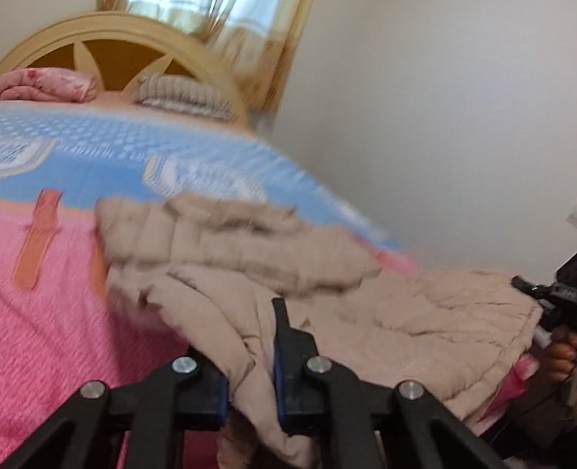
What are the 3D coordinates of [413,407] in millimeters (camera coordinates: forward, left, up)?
(62, -32, -43)

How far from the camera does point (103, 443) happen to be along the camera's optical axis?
0.048 meters

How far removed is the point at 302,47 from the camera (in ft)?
6.542

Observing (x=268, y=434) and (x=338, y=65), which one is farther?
(x=338, y=65)

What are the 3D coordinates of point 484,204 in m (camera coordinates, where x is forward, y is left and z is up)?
(1.277, -0.983, 0.143)

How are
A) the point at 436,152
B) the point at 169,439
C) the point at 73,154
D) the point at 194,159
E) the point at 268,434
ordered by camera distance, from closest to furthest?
the point at 169,439 < the point at 268,434 < the point at 73,154 < the point at 194,159 < the point at 436,152

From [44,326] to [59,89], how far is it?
134.1 cm

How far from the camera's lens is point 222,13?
5.212 ft

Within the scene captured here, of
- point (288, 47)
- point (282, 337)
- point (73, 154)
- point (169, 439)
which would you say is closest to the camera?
point (169, 439)

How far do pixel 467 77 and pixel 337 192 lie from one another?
125.5 centimetres

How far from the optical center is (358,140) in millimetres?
2000

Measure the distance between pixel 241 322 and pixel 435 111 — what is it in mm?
1767

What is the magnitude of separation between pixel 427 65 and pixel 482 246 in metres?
1.056

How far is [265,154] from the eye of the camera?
127.0 centimetres

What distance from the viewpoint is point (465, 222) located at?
136.5 cm

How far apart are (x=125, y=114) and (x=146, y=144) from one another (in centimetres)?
44.3

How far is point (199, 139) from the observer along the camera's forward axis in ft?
3.772

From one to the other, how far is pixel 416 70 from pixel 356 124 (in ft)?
2.000

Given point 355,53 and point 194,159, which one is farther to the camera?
point 355,53

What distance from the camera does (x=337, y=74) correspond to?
2.103 metres

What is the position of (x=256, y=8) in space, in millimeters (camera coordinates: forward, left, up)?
(1672, 170, 1569)

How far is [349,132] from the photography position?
206.9cm

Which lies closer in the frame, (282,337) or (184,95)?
(282,337)
